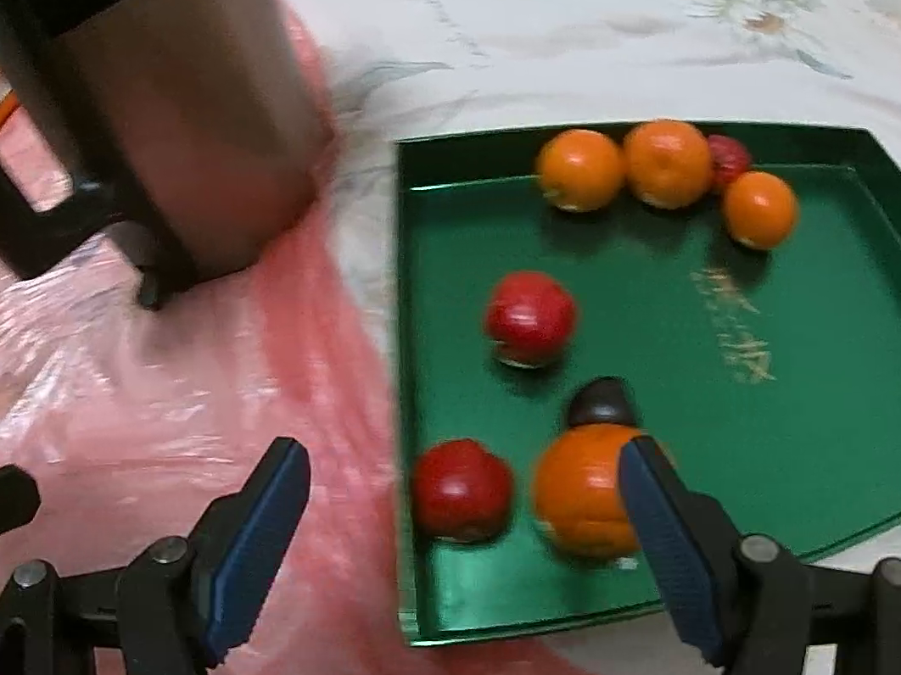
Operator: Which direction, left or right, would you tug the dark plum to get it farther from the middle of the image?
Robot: right
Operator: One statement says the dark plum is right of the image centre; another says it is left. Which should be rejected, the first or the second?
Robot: the second
